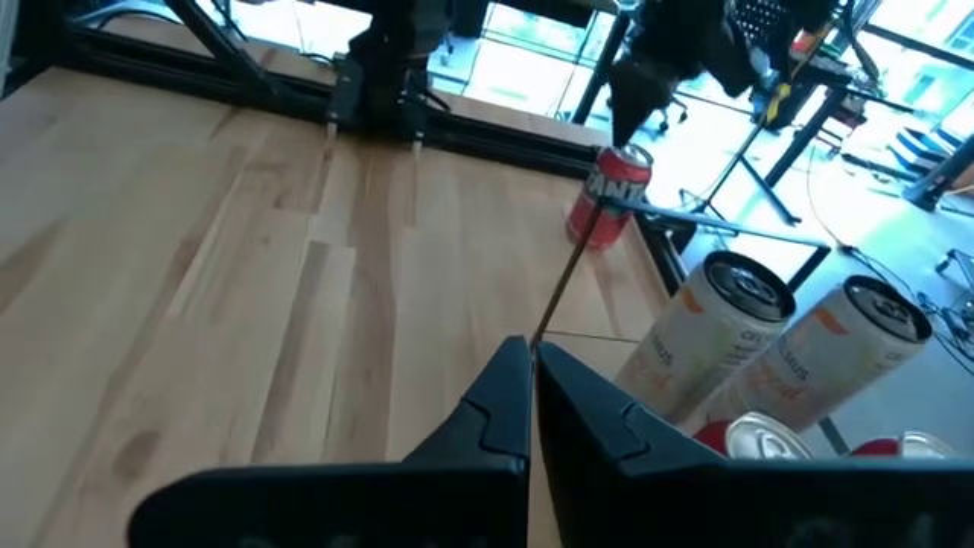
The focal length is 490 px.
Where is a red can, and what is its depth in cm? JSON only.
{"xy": [620, 174], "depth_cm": 53.4}
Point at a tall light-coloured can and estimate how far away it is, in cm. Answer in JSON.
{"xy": [719, 326], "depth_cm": 26.3}
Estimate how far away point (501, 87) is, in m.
3.044
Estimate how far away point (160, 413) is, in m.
0.327
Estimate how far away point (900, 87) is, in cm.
393.4
